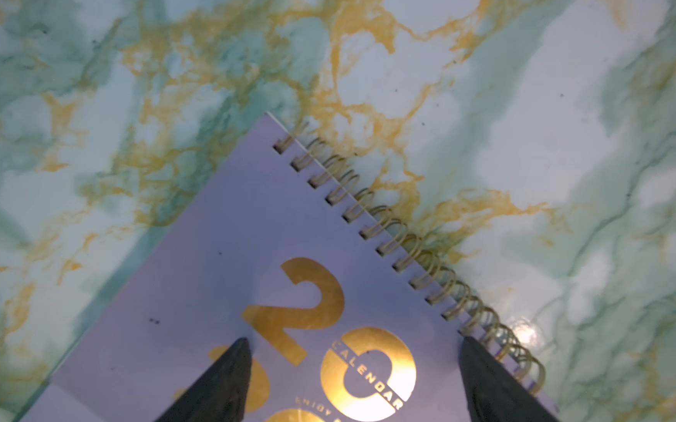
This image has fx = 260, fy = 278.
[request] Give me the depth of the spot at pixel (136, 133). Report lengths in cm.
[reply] 11.1
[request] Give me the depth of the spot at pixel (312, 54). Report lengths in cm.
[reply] 10.1
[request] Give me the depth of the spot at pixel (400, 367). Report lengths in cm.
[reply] 11.0
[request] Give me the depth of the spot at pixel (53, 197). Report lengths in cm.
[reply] 11.7
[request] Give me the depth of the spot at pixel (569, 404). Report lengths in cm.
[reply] 10.6
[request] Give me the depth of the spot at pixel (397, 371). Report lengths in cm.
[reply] 11.0
